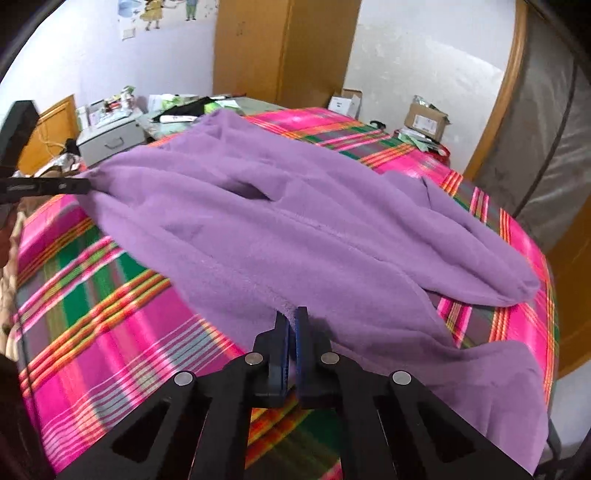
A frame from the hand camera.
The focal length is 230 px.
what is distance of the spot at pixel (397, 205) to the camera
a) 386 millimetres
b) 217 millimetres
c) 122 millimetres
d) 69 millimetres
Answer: b) 217 millimetres
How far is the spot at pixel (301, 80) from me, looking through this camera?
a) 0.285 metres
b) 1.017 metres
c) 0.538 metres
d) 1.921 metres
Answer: b) 1.017 metres
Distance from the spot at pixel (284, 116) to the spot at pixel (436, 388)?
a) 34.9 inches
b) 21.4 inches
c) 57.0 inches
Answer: b) 21.4 inches
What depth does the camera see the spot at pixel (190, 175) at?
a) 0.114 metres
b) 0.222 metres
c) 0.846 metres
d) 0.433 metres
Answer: b) 0.222 metres
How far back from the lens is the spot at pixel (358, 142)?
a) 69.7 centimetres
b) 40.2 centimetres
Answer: b) 40.2 centimetres
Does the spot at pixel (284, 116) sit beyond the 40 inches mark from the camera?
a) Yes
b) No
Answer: b) No
